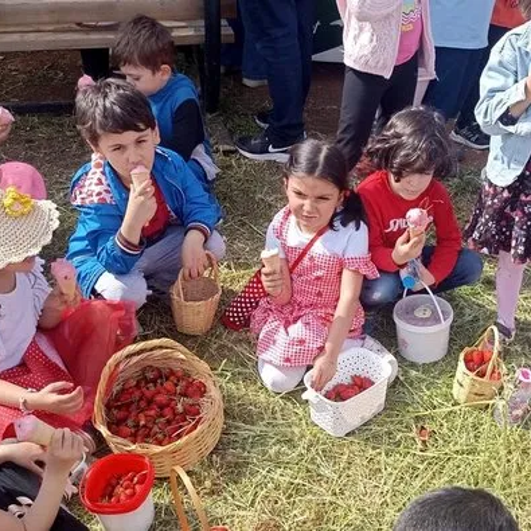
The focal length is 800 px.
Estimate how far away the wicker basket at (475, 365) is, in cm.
371.1
